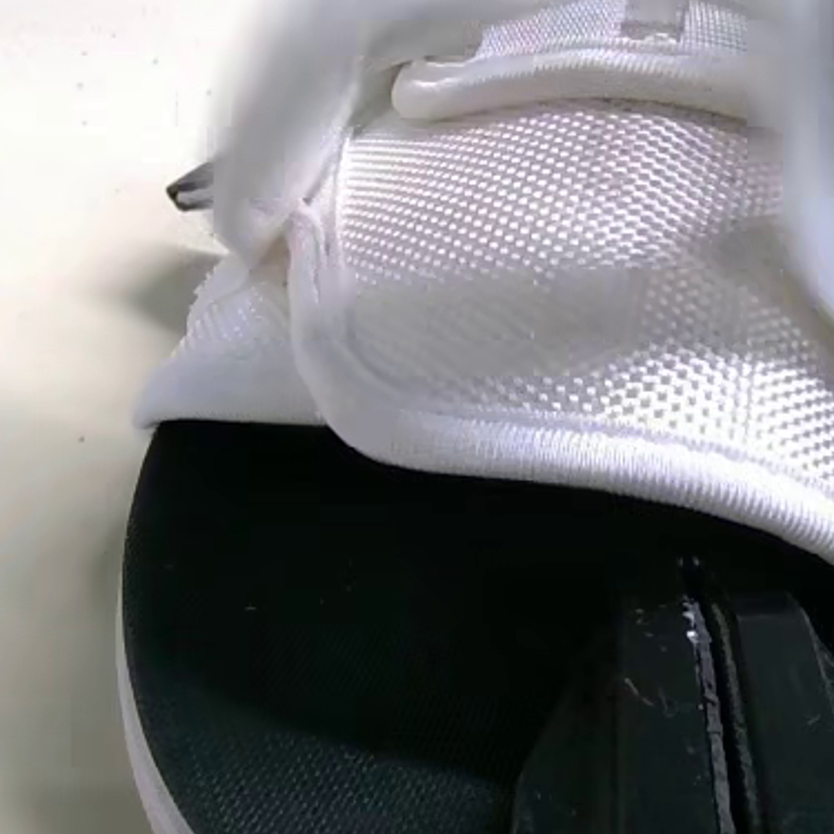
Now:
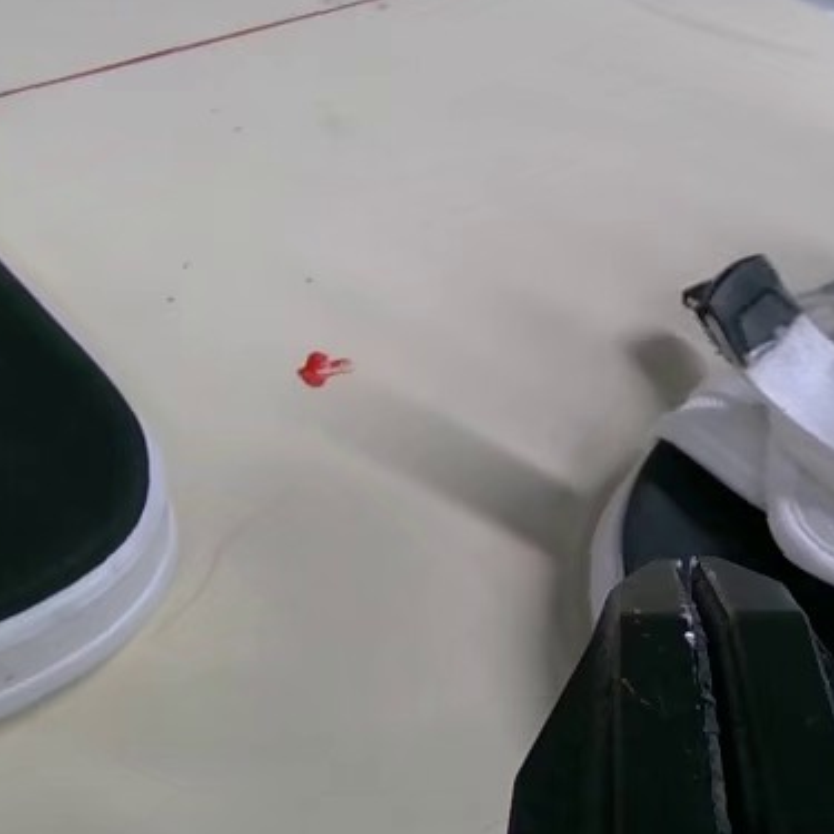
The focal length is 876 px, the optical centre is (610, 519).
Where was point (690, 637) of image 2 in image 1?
on the gripper
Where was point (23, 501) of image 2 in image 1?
out of view
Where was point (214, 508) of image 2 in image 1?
out of view
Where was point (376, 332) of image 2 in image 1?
out of view
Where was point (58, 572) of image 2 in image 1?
out of view
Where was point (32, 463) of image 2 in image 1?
out of view
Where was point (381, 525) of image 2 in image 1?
out of view
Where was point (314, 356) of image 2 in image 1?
out of view
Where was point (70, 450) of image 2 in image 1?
out of view
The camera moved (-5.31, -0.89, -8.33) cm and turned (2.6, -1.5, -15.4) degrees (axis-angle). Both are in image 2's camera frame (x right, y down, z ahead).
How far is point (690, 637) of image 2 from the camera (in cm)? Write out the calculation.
Same point in image 1: it moves with the camera, so can't triangulate
Estimated depth ≈ 7.3 cm
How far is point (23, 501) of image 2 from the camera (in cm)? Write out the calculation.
Same point in image 1: out of view, so can't triangulate
Estimated depth ≈ 14.0 cm
